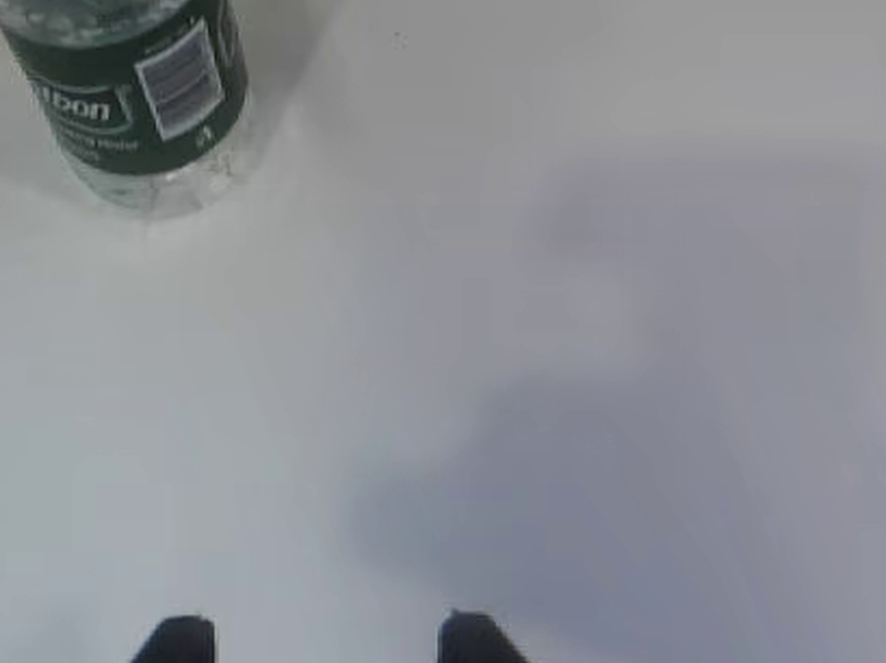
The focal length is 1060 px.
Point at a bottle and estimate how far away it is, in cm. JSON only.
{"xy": [118, 20], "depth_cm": 24.4}
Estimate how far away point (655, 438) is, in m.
0.286
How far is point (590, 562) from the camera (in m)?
0.276
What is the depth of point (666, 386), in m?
0.291
